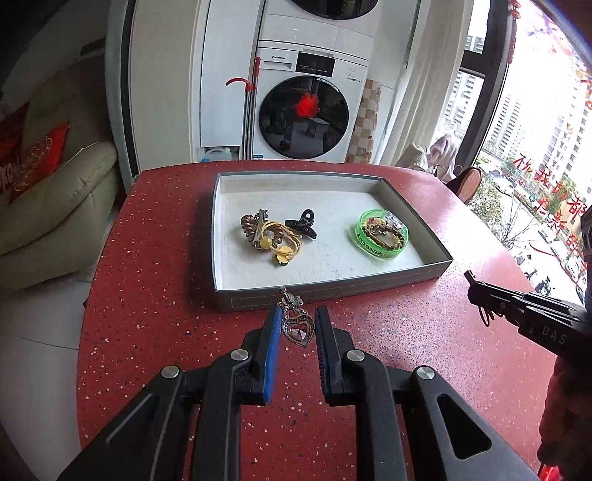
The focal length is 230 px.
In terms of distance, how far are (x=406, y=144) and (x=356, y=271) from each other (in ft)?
3.834

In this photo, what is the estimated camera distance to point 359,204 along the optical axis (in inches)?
14.46

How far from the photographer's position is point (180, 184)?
347mm

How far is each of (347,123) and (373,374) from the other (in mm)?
1360

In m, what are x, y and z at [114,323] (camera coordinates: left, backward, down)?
(0.188, -0.169, 0.071)

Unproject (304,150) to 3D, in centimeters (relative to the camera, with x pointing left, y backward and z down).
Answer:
(-3.4, -122.1, -59.1)

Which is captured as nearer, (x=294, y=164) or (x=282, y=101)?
(x=294, y=164)

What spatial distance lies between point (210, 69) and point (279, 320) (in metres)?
1.212

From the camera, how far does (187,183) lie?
35.0 centimetres

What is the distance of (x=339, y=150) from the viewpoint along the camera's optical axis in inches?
49.87

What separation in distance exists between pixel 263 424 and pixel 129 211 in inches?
13.45

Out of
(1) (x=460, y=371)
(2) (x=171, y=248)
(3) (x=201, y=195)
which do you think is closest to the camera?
(1) (x=460, y=371)

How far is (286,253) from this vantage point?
250mm

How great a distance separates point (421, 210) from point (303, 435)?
430 millimetres

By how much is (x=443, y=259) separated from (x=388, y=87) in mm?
1464

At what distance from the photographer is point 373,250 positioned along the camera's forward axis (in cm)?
27.9

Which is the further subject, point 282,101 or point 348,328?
point 282,101

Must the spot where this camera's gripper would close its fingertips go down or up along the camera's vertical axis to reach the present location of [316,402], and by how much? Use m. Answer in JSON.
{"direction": "down", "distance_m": 0.087}

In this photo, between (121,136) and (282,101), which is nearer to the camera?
(121,136)

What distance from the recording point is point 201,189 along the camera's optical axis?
344 mm

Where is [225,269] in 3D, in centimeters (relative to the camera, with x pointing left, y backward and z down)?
(7.9, -23.7, 1.8)

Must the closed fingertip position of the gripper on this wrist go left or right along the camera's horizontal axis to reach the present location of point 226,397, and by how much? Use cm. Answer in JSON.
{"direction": "left", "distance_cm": 2.2}

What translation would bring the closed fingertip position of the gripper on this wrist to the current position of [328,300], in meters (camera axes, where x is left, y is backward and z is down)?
(-0.031, -0.100, 0.014)

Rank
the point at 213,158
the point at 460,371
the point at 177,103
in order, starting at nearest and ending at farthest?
the point at 460,371 < the point at 177,103 < the point at 213,158

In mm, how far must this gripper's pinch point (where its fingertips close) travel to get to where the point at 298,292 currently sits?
73

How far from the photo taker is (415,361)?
191 millimetres

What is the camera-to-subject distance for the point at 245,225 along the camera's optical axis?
26.1 cm
